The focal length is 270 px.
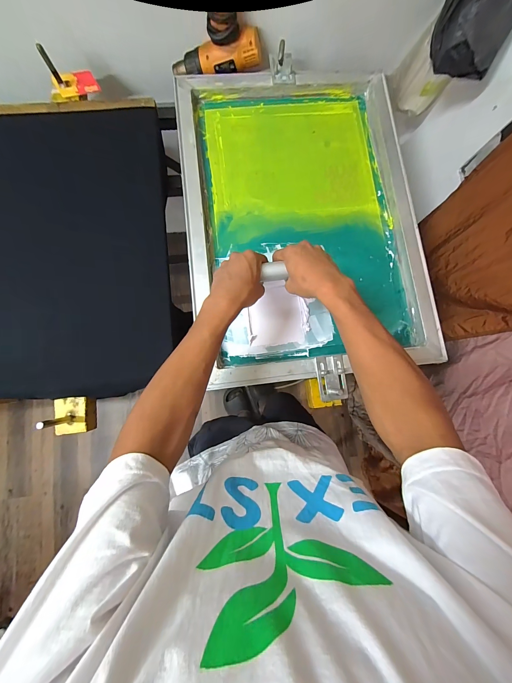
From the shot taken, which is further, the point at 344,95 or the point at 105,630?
the point at 344,95

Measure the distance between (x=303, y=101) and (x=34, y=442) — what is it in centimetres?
163.1

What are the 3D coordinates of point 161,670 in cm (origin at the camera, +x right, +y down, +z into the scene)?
(-5.3, 18.4, 15.1)

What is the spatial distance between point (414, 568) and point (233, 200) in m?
0.613

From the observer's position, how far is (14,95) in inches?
23.95

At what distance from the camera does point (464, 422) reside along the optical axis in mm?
596

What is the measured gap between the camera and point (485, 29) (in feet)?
1.706

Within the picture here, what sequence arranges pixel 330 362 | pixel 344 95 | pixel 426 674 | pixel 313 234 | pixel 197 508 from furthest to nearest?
pixel 344 95, pixel 313 234, pixel 330 362, pixel 197 508, pixel 426 674

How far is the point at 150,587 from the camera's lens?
0.619 feet

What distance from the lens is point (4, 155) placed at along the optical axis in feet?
1.617

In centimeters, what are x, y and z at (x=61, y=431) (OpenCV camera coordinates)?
(-35.6, 16.4, 49.4)

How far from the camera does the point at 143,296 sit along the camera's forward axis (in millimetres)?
620

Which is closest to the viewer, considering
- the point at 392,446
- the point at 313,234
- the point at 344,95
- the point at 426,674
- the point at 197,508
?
the point at 426,674

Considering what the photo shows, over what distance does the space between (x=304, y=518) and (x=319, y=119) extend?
765mm

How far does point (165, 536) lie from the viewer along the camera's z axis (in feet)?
0.817

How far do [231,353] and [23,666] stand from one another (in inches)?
15.84

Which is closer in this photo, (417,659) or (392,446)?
(417,659)

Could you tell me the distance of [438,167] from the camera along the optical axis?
0.766 m

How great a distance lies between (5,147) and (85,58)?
0.387m

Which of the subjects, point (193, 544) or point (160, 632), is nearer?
point (160, 632)

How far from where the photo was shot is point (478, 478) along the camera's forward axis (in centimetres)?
24.5

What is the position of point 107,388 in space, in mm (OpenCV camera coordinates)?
(-302, 94, 547)

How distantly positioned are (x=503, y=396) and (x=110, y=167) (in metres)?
0.883
